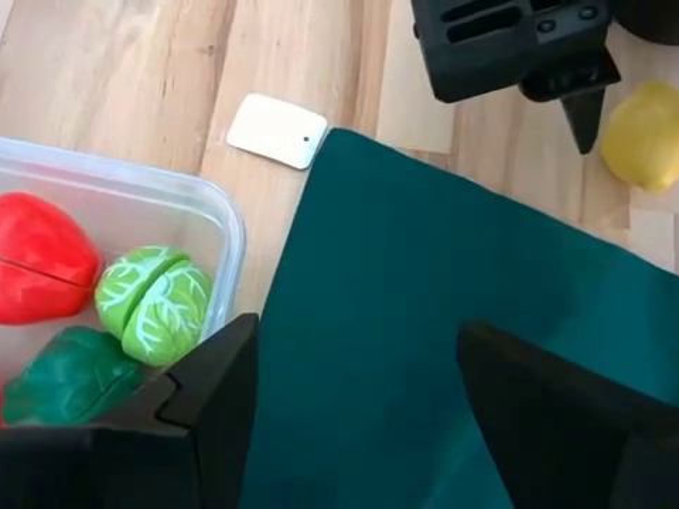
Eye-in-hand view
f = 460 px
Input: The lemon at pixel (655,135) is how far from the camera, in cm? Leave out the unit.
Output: 23.0
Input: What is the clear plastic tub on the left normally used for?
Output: It is normally used for storing or carrying things, such as food.
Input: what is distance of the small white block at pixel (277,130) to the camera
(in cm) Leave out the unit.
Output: 25.8
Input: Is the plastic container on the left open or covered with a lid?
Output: Open, no lid
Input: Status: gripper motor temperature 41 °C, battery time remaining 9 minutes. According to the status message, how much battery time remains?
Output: The battery has 9 minutes remaining.
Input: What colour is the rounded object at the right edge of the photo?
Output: Yellow
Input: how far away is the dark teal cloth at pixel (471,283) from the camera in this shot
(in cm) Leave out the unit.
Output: 23.5
